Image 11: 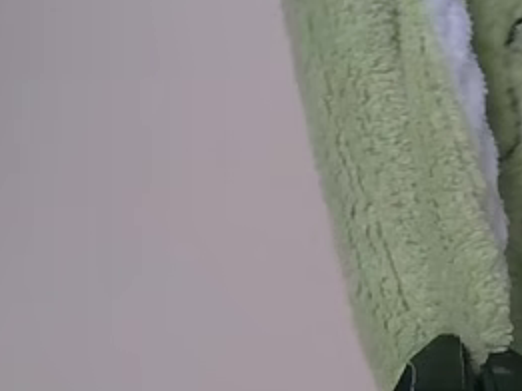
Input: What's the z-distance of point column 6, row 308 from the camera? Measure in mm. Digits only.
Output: 175
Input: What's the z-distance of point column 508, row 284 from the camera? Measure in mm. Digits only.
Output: 121
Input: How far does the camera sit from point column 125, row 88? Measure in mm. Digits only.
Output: 174
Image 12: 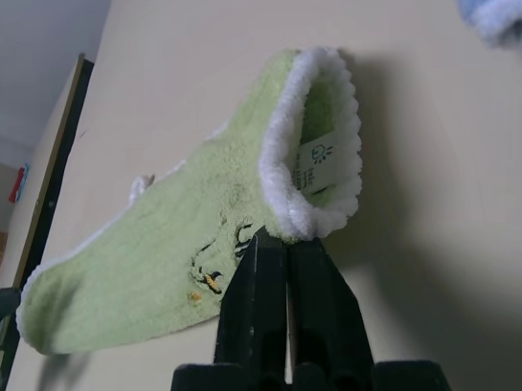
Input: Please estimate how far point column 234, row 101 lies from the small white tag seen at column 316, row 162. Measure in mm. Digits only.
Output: 111
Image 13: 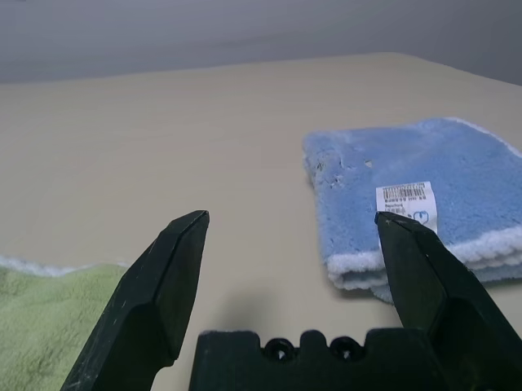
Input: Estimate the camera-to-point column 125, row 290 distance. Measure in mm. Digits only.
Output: 76
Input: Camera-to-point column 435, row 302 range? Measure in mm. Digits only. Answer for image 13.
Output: 78
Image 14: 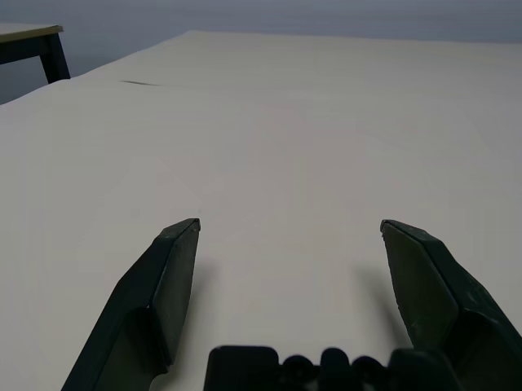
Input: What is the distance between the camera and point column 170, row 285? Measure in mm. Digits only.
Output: 87
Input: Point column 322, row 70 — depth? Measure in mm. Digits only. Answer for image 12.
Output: 141
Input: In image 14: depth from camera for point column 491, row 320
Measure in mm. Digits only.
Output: 69
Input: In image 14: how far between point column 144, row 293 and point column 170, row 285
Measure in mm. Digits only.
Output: 12
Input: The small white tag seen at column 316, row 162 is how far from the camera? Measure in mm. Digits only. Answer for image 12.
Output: 139
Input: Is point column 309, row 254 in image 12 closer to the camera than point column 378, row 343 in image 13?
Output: no
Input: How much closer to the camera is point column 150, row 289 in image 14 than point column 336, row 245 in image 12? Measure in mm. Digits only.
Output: 64
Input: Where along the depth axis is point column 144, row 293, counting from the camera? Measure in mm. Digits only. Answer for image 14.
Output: 75
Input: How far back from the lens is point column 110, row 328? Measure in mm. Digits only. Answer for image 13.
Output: 68
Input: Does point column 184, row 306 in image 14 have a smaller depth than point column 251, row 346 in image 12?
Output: no
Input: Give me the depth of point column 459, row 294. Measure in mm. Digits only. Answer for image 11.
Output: 125
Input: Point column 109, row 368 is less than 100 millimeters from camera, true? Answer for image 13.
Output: yes
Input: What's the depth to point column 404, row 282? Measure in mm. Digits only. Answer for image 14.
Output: 101
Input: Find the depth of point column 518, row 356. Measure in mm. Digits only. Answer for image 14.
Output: 63
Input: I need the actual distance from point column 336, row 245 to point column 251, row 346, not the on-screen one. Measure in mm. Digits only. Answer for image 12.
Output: 75
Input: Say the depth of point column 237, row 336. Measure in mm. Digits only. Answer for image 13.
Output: 65
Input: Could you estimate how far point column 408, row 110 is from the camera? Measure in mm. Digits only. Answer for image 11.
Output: 135
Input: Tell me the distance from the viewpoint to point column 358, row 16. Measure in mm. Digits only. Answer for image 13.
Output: 660
